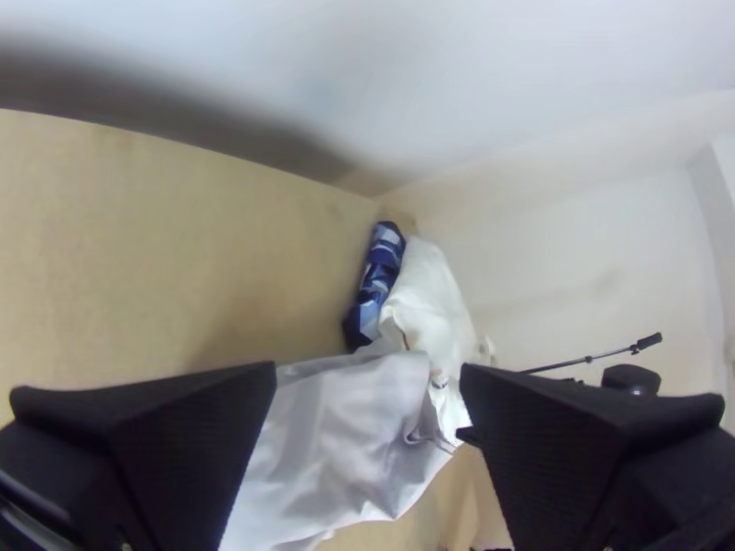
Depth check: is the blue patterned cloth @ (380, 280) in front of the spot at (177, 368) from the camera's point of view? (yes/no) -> no
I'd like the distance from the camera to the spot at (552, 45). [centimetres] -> Its depth is about 45.8 centimetres.
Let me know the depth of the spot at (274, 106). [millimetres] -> Its depth is about 532 millimetres.
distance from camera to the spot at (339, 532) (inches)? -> Looks like 12.3 inches.
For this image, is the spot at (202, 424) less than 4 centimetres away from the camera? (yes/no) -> no
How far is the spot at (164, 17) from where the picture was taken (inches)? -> Somewhere near 10.8 inches.
